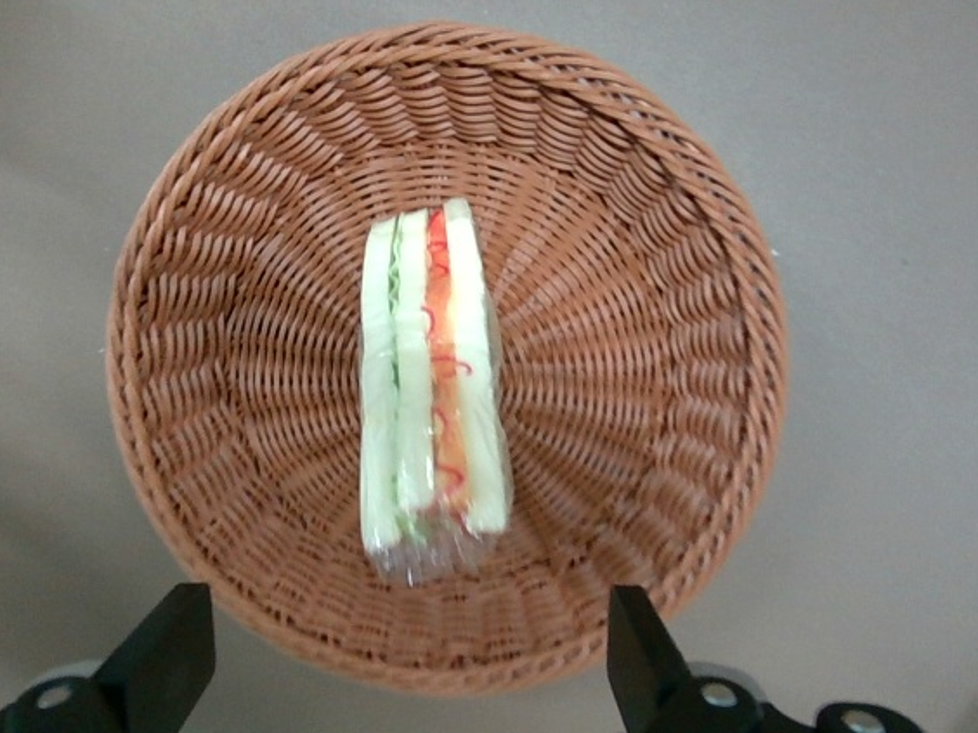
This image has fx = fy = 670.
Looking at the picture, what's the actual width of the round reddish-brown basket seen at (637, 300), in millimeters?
289 millimeters
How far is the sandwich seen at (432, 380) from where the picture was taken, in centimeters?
24.7 centimeters
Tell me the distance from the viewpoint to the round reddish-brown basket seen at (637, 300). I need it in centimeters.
31.6 centimeters
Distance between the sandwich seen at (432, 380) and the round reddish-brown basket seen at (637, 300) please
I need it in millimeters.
122 millimeters
